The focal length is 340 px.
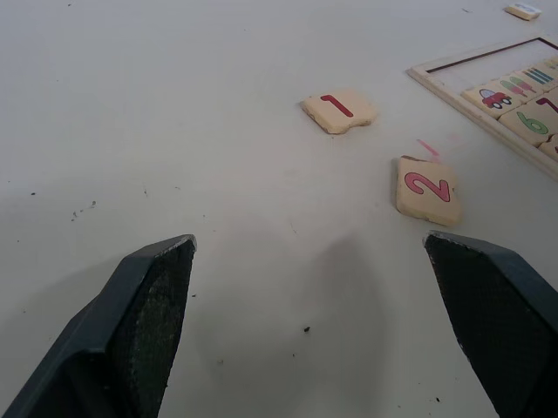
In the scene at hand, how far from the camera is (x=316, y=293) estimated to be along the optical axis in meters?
0.118

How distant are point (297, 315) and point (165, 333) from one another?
4.8cm

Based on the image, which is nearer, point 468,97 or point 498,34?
point 468,97

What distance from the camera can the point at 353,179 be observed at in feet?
0.511

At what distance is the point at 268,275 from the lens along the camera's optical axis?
0.388ft

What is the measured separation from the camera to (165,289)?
7.7cm

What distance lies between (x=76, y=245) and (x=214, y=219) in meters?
0.046

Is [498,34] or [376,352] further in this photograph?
[498,34]

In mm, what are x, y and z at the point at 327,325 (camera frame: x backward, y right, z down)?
(-112, 16, 38)

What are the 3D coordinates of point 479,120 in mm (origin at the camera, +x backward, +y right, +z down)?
(-207, 121, -53)

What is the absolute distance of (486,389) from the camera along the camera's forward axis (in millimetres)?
71

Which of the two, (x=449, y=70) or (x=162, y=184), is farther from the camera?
(x=449, y=70)

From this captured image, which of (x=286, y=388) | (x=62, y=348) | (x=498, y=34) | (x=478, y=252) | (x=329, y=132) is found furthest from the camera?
(x=498, y=34)

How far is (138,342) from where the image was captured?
6.3 cm

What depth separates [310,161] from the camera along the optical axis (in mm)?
158

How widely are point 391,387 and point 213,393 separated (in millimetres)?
53

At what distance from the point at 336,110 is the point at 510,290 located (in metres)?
0.135

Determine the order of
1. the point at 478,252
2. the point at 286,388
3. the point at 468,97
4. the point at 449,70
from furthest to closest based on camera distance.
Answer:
the point at 449,70, the point at 468,97, the point at 286,388, the point at 478,252

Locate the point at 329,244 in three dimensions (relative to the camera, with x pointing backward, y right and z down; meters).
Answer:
(-0.131, 0.019, 0.014)

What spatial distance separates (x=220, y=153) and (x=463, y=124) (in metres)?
0.148

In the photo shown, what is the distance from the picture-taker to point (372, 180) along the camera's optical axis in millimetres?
158

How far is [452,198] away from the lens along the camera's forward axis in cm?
15.8
